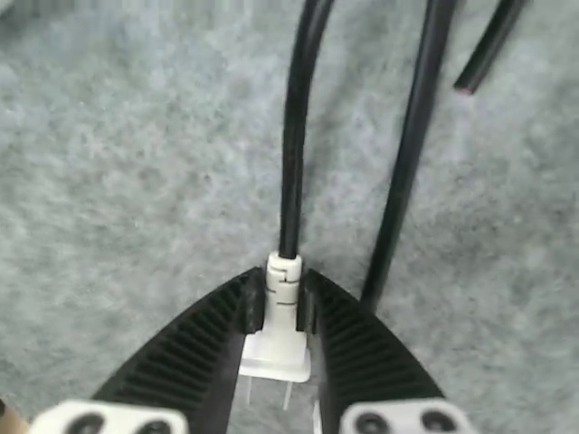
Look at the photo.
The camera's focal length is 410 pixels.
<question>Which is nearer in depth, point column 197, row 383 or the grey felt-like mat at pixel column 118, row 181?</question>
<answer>point column 197, row 383</answer>
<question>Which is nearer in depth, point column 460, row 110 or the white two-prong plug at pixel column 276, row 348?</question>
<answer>point column 460, row 110</answer>
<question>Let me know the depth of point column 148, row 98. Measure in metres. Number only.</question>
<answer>0.113</answer>
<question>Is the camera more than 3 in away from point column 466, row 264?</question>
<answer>yes</answer>
